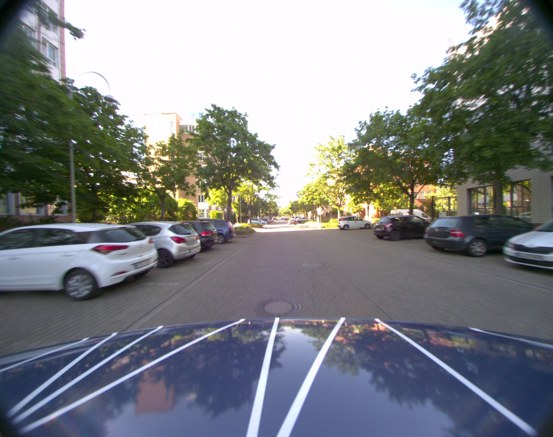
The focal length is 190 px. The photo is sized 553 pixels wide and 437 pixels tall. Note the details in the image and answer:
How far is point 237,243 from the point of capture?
13014 millimetres

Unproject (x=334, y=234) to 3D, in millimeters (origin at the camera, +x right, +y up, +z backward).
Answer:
(5310, -1329, -18172)

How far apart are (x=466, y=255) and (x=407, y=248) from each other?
3462 millimetres

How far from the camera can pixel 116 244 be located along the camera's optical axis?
14.5 ft

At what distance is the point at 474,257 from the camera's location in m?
6.49

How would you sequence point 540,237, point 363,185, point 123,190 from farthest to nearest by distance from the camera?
1. point 363,185
2. point 123,190
3. point 540,237

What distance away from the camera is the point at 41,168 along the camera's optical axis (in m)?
9.12

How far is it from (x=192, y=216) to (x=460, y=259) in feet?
157

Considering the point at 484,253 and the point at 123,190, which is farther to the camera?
the point at 123,190

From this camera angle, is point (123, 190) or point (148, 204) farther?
point (148, 204)

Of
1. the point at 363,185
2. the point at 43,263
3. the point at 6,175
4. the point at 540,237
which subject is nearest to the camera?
the point at 43,263

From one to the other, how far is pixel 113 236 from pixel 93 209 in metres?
13.4

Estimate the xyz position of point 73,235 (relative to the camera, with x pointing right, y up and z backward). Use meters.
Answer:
(-4.12, -0.30, -3.91)

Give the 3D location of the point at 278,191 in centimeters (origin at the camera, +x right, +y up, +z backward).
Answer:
(18, 476, -3181)

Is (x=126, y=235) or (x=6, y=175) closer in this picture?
(x=126, y=235)

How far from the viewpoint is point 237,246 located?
12.0 m

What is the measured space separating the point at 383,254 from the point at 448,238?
7.82 feet

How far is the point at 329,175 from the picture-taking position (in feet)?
79.4

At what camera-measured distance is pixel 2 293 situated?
11.9 ft

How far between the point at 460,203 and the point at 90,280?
26.6 metres

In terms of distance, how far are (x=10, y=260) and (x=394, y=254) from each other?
11.3 meters

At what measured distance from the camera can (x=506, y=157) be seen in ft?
23.7

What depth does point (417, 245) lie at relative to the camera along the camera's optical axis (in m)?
10.6
